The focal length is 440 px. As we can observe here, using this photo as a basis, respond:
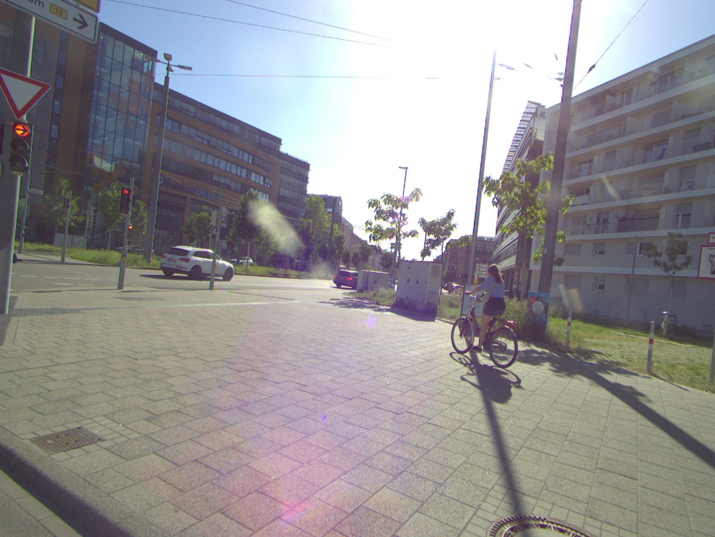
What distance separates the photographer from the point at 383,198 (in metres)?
24.1

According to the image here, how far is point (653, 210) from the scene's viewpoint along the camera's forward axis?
36405 mm

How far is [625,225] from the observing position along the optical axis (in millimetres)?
37229

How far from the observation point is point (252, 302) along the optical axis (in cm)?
1444

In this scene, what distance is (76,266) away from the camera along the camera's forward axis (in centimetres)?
2219

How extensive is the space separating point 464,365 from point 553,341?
17.5 ft

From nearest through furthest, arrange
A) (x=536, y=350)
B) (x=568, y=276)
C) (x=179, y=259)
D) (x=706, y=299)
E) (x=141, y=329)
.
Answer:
(x=141, y=329) < (x=536, y=350) < (x=179, y=259) < (x=706, y=299) < (x=568, y=276)

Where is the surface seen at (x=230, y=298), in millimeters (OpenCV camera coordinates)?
(-4250, 966, 14920)

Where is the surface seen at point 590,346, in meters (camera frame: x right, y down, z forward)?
(6.32, 2.03, 11.68)

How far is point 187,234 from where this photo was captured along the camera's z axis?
67691 millimetres

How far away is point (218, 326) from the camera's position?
8.72 metres

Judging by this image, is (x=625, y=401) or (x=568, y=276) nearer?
(x=625, y=401)

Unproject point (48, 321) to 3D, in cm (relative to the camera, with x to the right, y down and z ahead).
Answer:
(-525, 87, 770)

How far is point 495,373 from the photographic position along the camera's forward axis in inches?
266

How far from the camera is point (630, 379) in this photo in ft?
24.3

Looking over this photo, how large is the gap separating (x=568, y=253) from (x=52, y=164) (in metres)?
65.5

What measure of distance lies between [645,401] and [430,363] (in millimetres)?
3050

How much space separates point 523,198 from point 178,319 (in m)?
11.2

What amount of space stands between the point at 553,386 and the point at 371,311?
913cm

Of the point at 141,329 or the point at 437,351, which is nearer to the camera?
the point at 141,329

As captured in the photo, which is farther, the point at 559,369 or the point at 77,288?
the point at 77,288

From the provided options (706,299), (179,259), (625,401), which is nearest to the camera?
(625,401)

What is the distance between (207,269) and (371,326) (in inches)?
612
